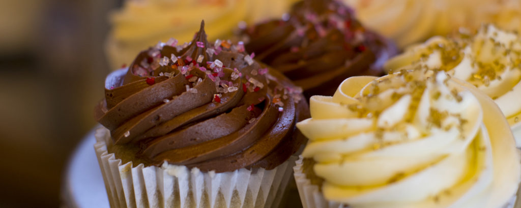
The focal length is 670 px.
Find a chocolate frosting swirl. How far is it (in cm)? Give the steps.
Pixel: (204, 108)
Edges: (106, 96), (307, 116)
Span in the image = sqrt((307 - 106)^2 + (116 - 96)^2) = 202 px
Actual span: about 6.7 cm
Depth = focal length * actual span / span in the image = 670 * 6.7 / 202 = 22.2 cm
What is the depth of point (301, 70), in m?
0.29
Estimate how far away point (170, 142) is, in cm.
21.7
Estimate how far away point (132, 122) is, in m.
0.22
